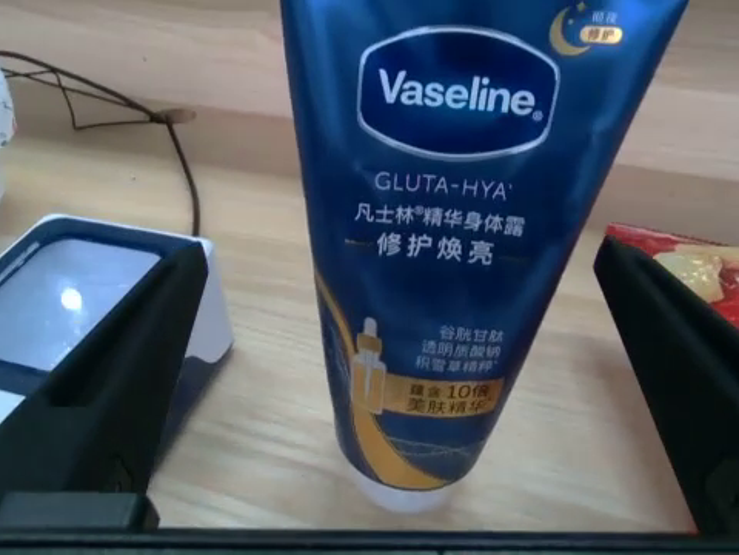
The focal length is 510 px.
What's the depth to point (173, 205)?
[a] 124 cm
[b] 70 cm
[c] 40 cm

[c] 40 cm

What's nearer the camera in this picture, point (447, 392) or point (516, 39)?
[a] point (516, 39)
[b] point (447, 392)

[a] point (516, 39)

Could you check which is nearer to the camera, point (434, 521) or point (102, 489)?
[a] point (434, 521)
[b] point (102, 489)

[b] point (102, 489)

Point (738, 359) — depth?
[a] 16 cm
[b] 31 cm
[c] 8 cm

[c] 8 cm

How far is point (488, 282) located from point (434, 521)?
[a] 12 cm
[b] 6 cm

[a] 12 cm

Measure how far point (738, 359) and point (516, 39) are from each other.
[a] 1 cm
[b] 3 cm
[c] 2 cm
[d] 7 cm

[d] 7 cm

